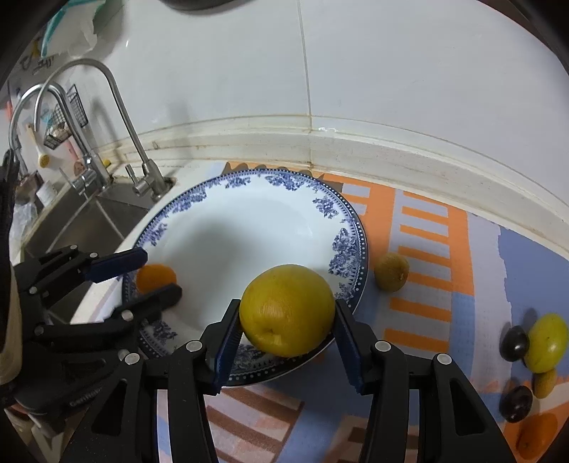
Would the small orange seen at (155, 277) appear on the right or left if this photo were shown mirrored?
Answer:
right
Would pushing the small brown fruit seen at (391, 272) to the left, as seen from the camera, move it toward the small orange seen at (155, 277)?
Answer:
yes
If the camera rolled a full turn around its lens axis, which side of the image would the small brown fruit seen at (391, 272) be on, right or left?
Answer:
right
